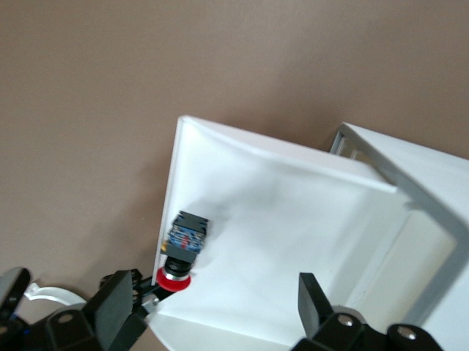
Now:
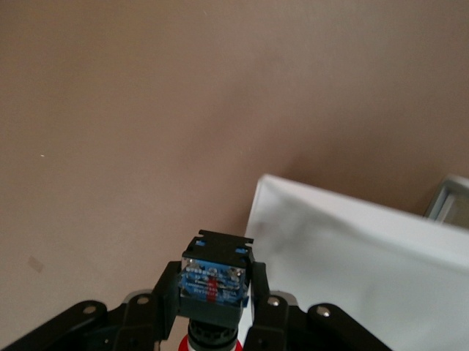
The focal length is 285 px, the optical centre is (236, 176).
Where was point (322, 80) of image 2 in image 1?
[241, 39]
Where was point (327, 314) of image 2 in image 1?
on the gripper
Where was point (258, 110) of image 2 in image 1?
[187, 65]
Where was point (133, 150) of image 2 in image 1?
[74, 102]
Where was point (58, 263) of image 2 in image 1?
[8, 214]
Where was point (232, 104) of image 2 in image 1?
[164, 60]
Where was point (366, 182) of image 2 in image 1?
[279, 130]
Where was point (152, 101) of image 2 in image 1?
[89, 55]
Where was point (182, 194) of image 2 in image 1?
[124, 143]
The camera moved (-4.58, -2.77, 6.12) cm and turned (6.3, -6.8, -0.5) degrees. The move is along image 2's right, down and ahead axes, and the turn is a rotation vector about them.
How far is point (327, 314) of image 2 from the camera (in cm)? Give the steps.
In image 1: it moves with the camera, so can't triangulate
Estimated depth ≈ 10.5 cm
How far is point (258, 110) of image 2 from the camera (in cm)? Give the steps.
In image 1: (187, 65)
Lens distortion: small
Corrected for the turn = (187, 65) rotated by (-6.3, 6.8, 0.5) degrees = (223, 101)
Parallax in x = 223 - 258 = -35 px
Pixels from centre = 223 - 236 = -13 px
Depth = (focal length × move right - pixels from centre × move ahead) / parallax = (285 × (-4.58) - (-13) × 6.12) / (-35) = (-1305.3 - (-79.56)) / (-35) = -1225.74 / (-35) = 35.0 cm
